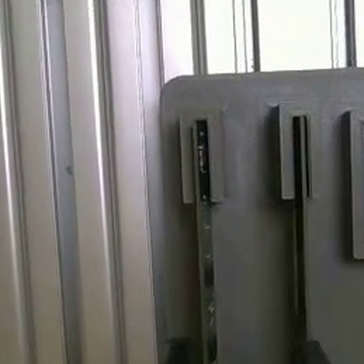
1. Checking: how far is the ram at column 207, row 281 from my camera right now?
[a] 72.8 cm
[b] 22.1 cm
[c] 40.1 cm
b
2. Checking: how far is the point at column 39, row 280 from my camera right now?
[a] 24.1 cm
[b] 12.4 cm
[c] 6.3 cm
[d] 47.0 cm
a
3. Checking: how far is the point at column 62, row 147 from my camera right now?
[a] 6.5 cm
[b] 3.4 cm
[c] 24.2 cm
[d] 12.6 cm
c
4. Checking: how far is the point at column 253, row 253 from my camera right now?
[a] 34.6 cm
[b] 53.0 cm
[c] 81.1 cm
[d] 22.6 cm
d
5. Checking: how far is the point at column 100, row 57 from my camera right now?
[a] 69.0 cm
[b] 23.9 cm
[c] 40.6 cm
b
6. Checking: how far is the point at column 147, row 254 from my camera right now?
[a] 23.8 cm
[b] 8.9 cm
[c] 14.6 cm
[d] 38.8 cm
a
